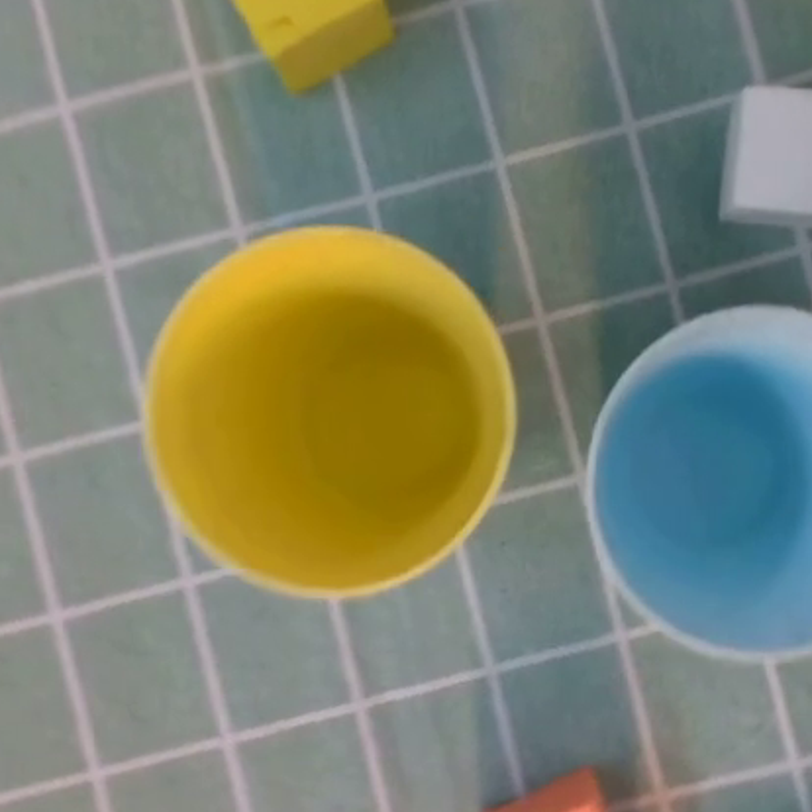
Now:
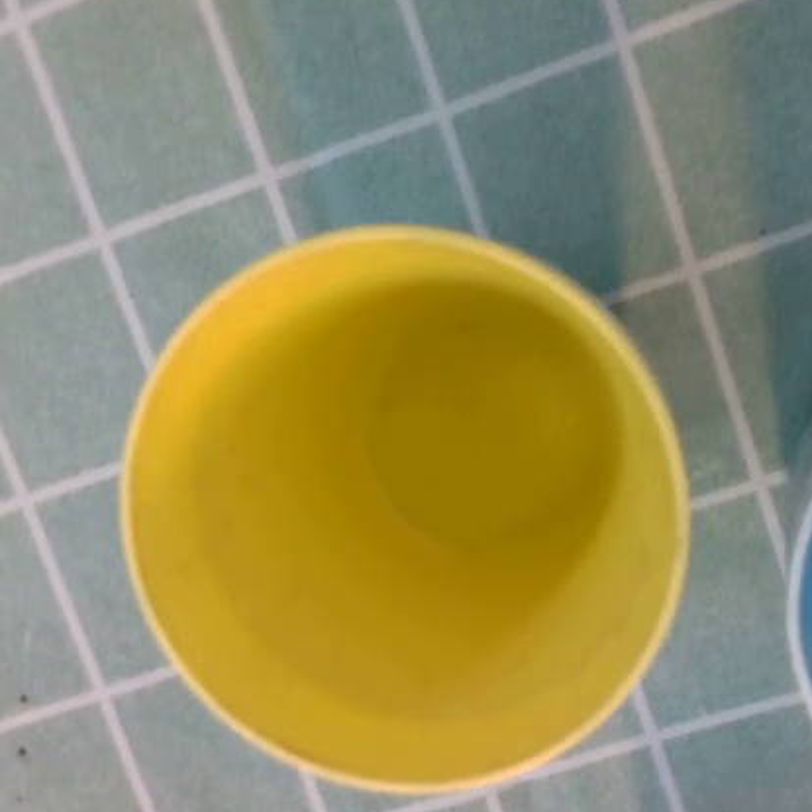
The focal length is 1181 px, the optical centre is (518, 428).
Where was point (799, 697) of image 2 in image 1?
[600, 642]
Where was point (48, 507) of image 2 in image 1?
[35, 464]
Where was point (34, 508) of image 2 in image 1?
[23, 465]
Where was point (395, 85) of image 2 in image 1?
[338, 175]
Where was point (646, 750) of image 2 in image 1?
[485, 679]
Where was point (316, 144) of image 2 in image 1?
[277, 211]
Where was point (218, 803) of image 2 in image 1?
[143, 713]
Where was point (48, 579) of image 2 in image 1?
[27, 523]
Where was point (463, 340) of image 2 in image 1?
[373, 355]
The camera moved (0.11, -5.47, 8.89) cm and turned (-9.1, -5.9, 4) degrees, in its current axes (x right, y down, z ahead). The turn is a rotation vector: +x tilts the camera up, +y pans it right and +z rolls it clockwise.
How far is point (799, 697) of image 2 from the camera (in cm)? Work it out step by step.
Same point in image 1: (600, 642)
Lens distortion: small
Without the rotation = (600, 642) rotated by (9.1, 5.9, -4) degrees = (730, 443)
Disparity in y = 443 - 697 = -254 px
Pixels from centre = 443 - 428 = 15 px
Depth = (focal length * move down - pixels from centre * move ahead) / disparity = (1181 * (-5.47) - 15 * 8.89) / (-254) = (-6460.07 - 133.35) / (-254) = -6593.42 / (-254) = 26.0 cm
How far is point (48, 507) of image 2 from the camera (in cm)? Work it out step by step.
Same point in image 1: (35, 464)
Lens distortion: small
Without the rotation = (35, 464) rotated by (9.1, 5.9, -4) degrees = (167, 306)
Disparity in y = 306 - 507 = -201 px
Pixels from centre = 306 - 428 = -122 px
Depth = (focal length * move down - pixels from centre * move ahead) / disparity = (1181 * (-5.47) - (-122) * 8.89) / (-201) = (-6460.07 - (-1084.58)) / (-201) = -5375.49 / (-201) = 26.7 cm
